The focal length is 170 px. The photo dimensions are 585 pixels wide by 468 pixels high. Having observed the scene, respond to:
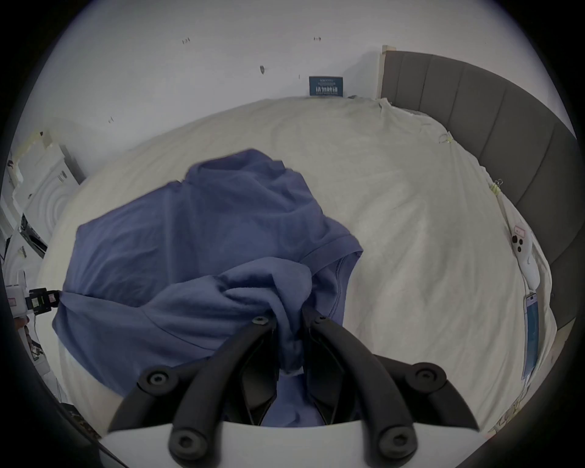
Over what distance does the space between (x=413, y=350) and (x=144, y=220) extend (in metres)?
0.402

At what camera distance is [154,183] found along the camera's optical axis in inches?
11.55

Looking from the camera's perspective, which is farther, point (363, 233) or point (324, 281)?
point (363, 233)

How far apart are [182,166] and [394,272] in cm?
43.3

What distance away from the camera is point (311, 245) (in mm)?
164

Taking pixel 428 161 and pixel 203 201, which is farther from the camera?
pixel 428 161

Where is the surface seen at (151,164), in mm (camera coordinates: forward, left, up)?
(365, 408, 203)

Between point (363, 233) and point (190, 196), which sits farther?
point (190, 196)

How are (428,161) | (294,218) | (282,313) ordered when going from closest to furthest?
1. (282,313)
2. (294,218)
3. (428,161)

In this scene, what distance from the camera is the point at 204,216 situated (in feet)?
0.678

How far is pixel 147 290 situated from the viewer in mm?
157

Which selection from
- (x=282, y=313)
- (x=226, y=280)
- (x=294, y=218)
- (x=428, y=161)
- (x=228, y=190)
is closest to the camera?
(x=282, y=313)

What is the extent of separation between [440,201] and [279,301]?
0.870 feet

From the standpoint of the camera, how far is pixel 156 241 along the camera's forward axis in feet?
0.648

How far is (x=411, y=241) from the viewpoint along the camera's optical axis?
171 mm

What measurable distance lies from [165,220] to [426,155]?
1.599 ft

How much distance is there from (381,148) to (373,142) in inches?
1.12

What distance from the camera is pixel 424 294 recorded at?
13.8 cm

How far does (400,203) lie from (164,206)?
348 millimetres

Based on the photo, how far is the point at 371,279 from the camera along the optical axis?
15.5cm

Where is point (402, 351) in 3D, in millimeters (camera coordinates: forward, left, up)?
(113, -100, -106)

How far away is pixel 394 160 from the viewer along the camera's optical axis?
260mm

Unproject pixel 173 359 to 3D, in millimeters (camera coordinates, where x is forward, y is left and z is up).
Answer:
(107, 111, -117)
